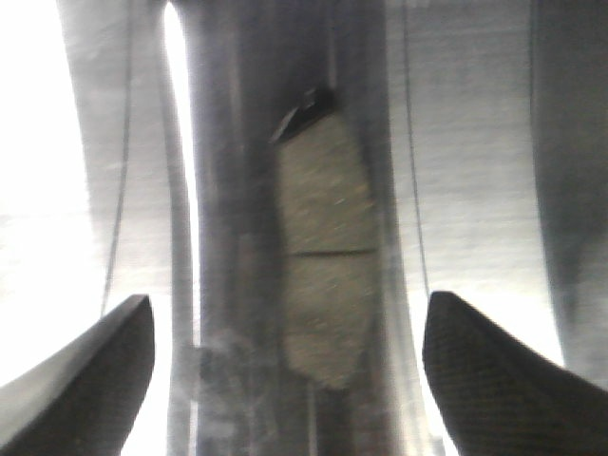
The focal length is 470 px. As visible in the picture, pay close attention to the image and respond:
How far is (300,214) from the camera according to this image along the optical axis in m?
0.174

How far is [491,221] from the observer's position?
181 millimetres

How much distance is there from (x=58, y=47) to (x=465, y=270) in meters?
0.174

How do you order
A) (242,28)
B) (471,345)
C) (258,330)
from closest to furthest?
(471,345) → (242,28) → (258,330)

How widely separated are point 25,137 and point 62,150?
0.014m

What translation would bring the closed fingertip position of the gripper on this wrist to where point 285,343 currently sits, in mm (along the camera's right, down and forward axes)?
(-3, 25, 70)

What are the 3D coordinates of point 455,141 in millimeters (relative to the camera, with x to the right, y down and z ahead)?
(60, -25, 175)

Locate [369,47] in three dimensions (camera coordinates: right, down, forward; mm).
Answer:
(27, -57, 168)

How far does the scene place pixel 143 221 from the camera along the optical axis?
0.183 meters

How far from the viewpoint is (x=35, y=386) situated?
0.252 feet

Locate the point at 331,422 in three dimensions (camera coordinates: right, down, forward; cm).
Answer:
(1.6, 9.2, 20.1)

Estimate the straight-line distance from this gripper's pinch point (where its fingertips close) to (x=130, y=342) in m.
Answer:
0.040

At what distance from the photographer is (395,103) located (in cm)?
17.2

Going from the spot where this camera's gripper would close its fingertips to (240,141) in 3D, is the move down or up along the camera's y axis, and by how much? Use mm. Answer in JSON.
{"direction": "up", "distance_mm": 55}

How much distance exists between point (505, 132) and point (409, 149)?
3.5 cm

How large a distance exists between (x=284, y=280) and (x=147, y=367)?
7.9cm

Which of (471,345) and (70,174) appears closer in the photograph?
(471,345)

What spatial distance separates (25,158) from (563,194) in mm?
204

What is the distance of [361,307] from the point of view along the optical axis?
18.8 cm

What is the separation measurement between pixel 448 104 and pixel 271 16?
2.81 inches

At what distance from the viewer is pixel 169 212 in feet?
0.596

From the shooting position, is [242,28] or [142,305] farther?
[242,28]

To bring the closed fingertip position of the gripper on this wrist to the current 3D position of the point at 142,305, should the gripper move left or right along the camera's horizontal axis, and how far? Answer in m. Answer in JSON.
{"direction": "left", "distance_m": 0.035}

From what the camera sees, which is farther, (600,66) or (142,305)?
(600,66)

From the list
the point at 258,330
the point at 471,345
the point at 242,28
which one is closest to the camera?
the point at 471,345

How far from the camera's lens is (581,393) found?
0.075m

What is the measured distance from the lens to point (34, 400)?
72 mm
